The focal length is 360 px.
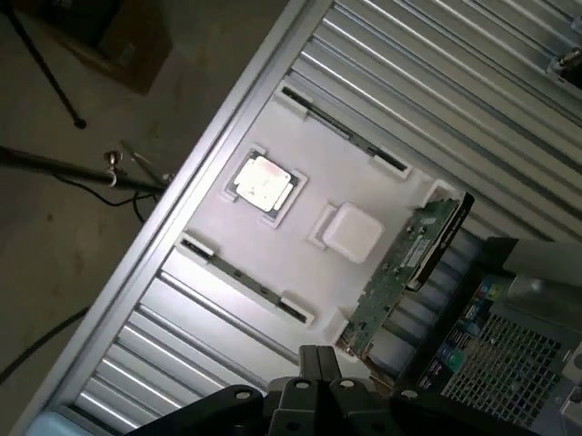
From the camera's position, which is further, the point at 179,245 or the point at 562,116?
the point at 562,116

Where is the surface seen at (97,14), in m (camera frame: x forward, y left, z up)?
(0.884, 0.481, 0.521)

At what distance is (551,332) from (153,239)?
33.9cm

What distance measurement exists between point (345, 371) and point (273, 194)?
18.9cm

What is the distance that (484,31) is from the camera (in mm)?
360

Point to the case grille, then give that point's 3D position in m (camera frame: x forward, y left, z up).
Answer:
(509, 362), at (0.254, -0.157, -0.101)

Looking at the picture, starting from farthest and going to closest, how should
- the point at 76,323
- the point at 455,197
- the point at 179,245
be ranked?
the point at 76,323, the point at 179,245, the point at 455,197

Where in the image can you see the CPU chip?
(264, 181)

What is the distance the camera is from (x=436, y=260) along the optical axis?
28.0 centimetres

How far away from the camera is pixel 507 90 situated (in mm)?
360

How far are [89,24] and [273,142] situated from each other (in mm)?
834

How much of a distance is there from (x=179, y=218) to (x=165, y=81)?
3.399 ft

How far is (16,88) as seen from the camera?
1.223 meters

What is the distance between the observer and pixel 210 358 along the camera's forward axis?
0.357m

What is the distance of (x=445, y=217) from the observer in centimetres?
28.3

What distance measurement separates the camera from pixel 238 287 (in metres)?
0.334

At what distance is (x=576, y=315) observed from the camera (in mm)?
230

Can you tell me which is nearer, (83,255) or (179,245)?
(179,245)

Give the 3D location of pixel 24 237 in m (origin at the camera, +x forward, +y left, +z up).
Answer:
(1.209, 0.909, -0.052)

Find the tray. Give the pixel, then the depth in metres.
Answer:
(364, 181), 0.350 metres
